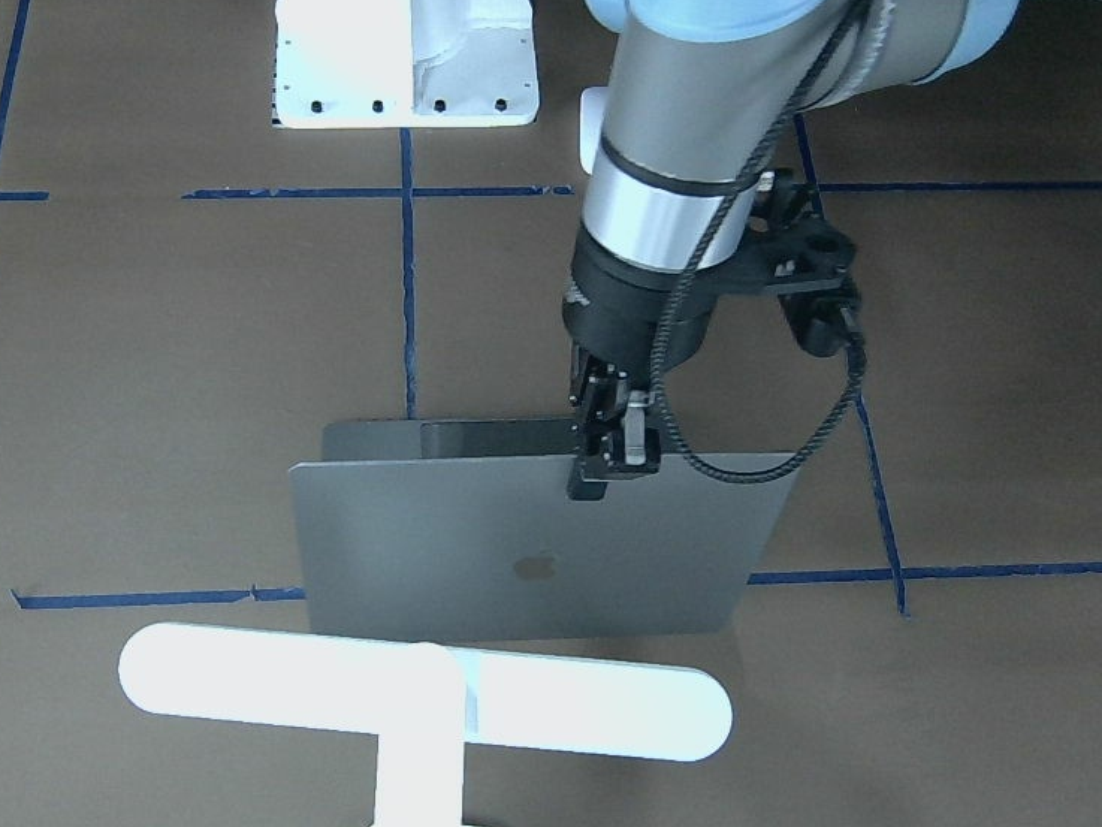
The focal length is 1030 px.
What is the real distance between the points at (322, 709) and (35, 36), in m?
0.903
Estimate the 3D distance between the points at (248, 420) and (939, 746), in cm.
62.1
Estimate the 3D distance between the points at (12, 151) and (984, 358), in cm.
94.2
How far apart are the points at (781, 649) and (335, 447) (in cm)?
40.3
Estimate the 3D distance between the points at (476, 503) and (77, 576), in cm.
38.7
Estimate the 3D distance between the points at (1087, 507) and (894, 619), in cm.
20.9
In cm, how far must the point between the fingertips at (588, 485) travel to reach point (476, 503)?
6.9
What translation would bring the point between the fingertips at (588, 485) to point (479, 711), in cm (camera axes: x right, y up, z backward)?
-6.5, -9.9, 16.0
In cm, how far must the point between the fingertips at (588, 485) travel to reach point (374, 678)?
21.1
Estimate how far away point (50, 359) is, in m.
0.906
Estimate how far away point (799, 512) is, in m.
0.880
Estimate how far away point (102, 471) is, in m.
0.867
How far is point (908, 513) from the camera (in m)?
0.882
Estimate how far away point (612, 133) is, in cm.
43.9
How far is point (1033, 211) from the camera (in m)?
1.018
